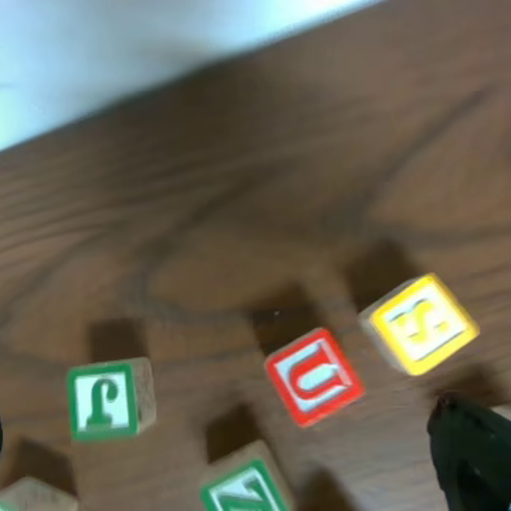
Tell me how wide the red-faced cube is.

30 mm

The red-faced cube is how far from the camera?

185 mm

